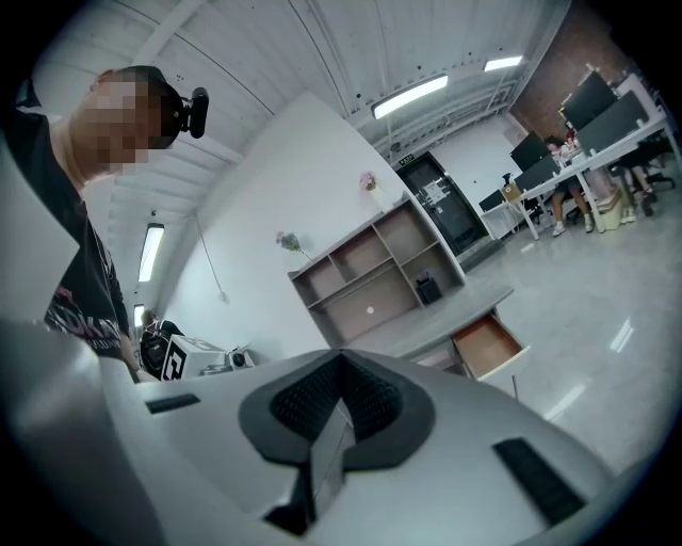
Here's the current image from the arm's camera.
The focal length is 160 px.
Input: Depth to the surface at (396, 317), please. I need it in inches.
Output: 35.2 in.
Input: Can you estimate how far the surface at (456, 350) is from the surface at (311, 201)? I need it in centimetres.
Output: 115.3 cm.
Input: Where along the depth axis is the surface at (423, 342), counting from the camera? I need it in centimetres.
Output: 50.0 cm.
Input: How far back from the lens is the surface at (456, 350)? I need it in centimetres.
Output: 48.0 cm.
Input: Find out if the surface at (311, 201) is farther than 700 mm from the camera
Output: Yes.
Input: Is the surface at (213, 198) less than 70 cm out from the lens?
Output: No.
